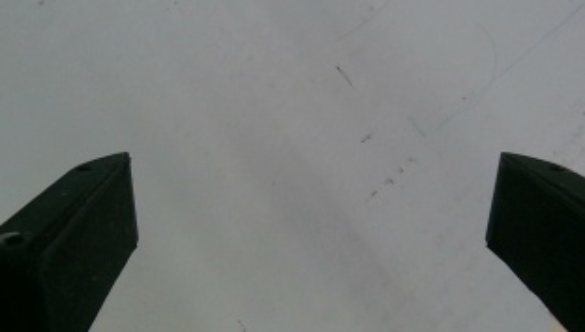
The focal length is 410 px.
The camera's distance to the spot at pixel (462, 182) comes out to two hundred thirty-nine millimetres.
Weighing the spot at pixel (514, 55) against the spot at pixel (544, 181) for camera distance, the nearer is the spot at pixel (544, 181).
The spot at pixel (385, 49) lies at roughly two hundred forty-five millimetres from the camera.
